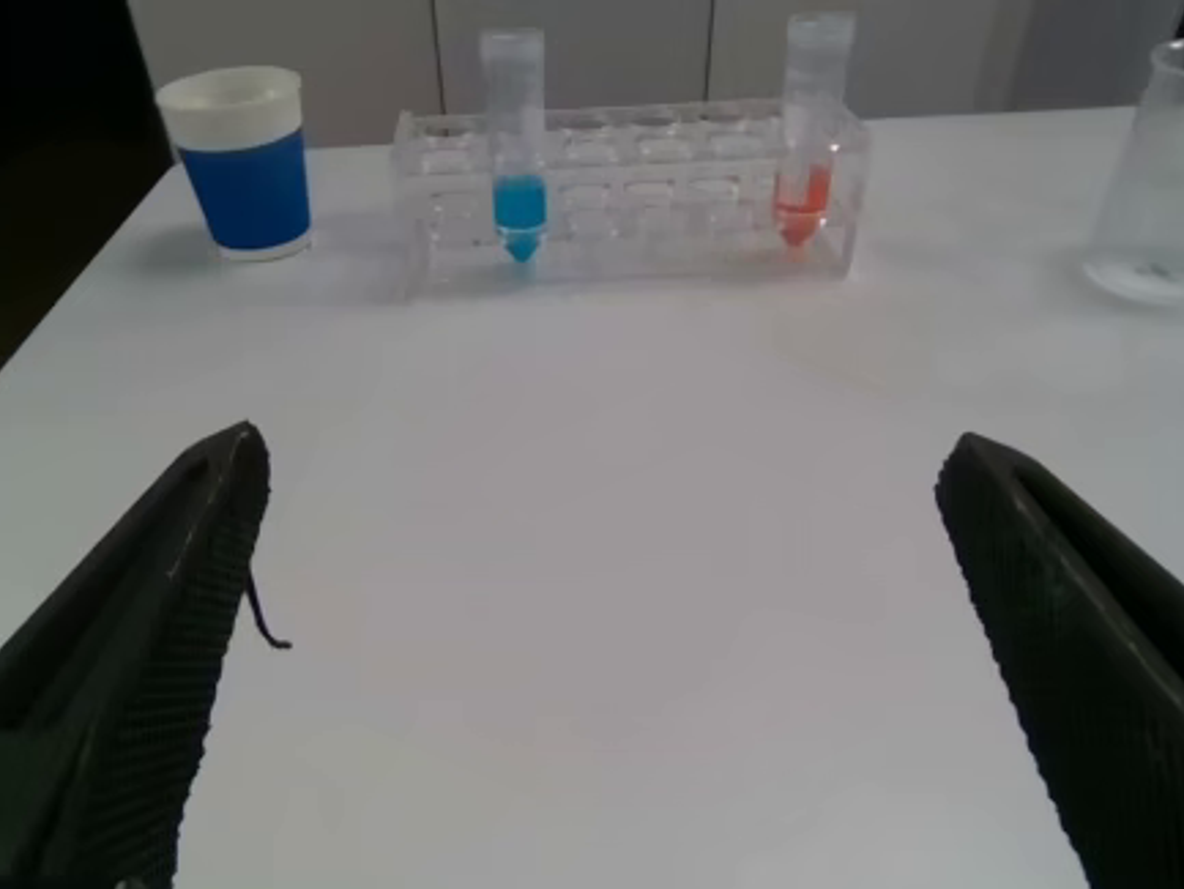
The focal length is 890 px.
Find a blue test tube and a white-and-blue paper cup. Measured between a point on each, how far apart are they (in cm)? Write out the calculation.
Blue test tube: at (509, 45), depth ≈ 41.7 cm
White-and-blue paper cup: at (228, 108), depth ≈ 45.4 cm
Offset in the image plane ≈ 14.6 cm
Depth offset = 45.4 - 41.7 = 3.7 cm
Total distance = √(offset in the image plane² + depth offset²) = √(14.6² + 3.7²) = 15.1 cm
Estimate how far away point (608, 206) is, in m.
0.461
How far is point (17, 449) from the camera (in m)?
0.388
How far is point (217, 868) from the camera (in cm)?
23.7
